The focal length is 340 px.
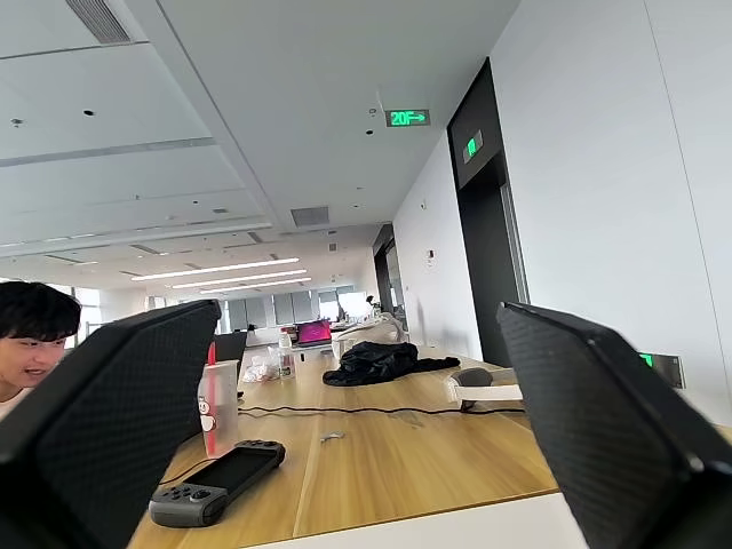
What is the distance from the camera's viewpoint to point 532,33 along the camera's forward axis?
1.763 meters

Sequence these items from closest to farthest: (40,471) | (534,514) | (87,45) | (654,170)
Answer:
(40,471) → (534,514) → (654,170) → (87,45)

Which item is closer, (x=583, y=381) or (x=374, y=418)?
(x=583, y=381)

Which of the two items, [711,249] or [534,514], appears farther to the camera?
[711,249]

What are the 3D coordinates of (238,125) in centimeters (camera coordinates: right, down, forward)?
(-88.8, -116.0, 239.8)

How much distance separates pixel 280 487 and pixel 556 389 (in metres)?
0.516

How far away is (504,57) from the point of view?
2.012m

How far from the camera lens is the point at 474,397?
0.641 m

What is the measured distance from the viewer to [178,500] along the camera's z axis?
41.4 centimetres

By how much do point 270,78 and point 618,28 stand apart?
5.647 feet

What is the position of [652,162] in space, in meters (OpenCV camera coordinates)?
(1.030, -0.469, 1.246)

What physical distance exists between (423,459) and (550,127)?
5.932ft

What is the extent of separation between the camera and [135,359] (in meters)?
0.062

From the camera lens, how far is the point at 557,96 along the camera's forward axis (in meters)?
1.652

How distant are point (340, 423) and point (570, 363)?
722 millimetres

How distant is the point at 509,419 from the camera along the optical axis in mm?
628

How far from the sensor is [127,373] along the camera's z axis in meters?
0.060

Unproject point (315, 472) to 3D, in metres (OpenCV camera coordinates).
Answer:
(-0.078, 0.271, 0.522)

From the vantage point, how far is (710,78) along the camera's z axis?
1019 millimetres

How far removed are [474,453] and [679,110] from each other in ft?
4.462

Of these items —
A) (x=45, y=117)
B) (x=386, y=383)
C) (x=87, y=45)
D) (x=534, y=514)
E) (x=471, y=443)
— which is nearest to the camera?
(x=534, y=514)

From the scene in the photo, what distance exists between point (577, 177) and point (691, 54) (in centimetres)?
58.4

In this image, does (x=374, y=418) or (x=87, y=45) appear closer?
(x=374, y=418)
